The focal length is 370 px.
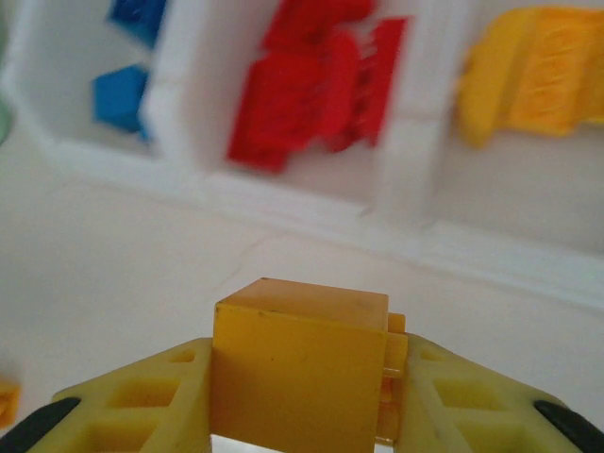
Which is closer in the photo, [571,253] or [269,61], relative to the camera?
[571,253]

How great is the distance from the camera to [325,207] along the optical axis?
0.614ft

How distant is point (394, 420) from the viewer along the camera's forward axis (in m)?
0.07

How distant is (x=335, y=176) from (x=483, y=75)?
9.5 cm

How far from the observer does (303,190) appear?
0.24m

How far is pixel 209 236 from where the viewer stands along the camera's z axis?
0.26 metres

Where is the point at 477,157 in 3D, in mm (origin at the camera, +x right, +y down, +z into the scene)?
(99, -39, 207)

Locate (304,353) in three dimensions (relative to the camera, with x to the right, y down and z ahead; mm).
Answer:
(1, 27, 79)

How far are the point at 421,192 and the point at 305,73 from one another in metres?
0.10

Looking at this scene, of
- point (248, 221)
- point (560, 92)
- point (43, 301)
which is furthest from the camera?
point (43, 301)

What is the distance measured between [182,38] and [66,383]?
0.873 ft

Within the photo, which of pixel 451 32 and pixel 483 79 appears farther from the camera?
pixel 483 79

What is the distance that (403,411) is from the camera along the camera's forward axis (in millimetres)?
63

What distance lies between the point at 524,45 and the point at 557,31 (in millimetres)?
18

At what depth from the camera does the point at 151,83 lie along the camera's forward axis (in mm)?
185

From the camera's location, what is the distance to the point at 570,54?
0.18m

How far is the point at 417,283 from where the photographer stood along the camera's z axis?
21.3 centimetres

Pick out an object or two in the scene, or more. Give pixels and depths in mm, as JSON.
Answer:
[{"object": "yellow-orange lego", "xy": [300, 354], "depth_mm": 79}, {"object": "white three-compartment tray", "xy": [282, 202], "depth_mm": 197}]
